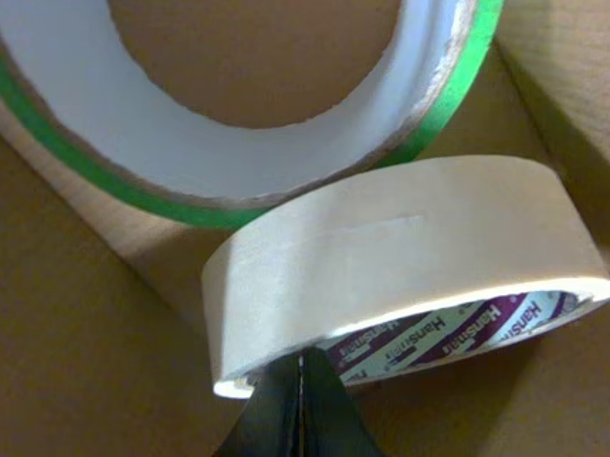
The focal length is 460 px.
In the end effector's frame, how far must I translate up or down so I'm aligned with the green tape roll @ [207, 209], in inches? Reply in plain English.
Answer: In the gripper frame, the vertical correction needed to align with the green tape roll @ [207, 209] is 1.2 in up.
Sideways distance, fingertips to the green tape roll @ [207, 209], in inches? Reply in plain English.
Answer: The TCP must translate sideways to align with the green tape roll @ [207, 209], by 0.7 in left.
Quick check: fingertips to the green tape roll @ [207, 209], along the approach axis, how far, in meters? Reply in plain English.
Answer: The green tape roll @ [207, 209] lies ahead of the gripper tips, along the gripper axis, by 0.011 m.
